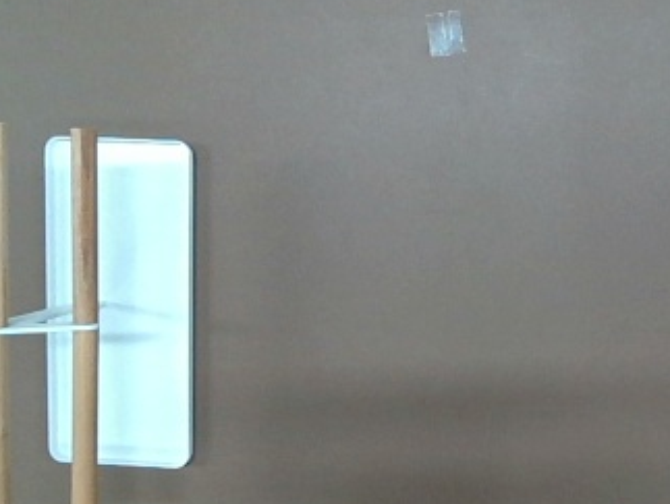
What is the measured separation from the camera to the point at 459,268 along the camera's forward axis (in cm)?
57.2

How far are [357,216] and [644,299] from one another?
213 millimetres

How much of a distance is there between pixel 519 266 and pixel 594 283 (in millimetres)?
55

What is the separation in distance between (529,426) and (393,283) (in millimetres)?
144

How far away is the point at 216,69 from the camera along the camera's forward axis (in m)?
0.60

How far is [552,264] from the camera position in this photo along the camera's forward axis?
1.831 feet

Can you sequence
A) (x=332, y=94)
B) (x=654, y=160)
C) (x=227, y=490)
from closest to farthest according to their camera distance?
(x=654, y=160) < (x=332, y=94) < (x=227, y=490)

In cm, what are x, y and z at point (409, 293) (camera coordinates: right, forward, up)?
(5.5, 58.0, -3.0)

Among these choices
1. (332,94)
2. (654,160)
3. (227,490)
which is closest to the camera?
(654,160)

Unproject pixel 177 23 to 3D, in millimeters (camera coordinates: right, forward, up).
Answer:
(-109, 599, 162)

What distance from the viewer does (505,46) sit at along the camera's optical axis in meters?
0.55

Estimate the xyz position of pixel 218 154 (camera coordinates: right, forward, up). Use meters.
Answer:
(-0.081, 0.600, 0.070)

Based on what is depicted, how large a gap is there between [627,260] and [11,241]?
0.45 m

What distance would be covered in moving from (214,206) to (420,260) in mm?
154

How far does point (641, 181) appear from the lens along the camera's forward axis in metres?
0.54

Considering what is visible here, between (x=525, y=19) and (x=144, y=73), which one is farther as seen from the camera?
(x=144, y=73)

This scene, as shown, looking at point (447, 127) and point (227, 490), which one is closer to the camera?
point (447, 127)

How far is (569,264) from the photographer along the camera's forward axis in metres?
0.56

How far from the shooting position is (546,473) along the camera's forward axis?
0.57m

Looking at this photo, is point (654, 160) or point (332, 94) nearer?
point (654, 160)

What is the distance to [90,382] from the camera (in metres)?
0.53

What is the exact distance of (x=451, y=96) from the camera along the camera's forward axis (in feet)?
1.85

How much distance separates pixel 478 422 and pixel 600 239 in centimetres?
16.0
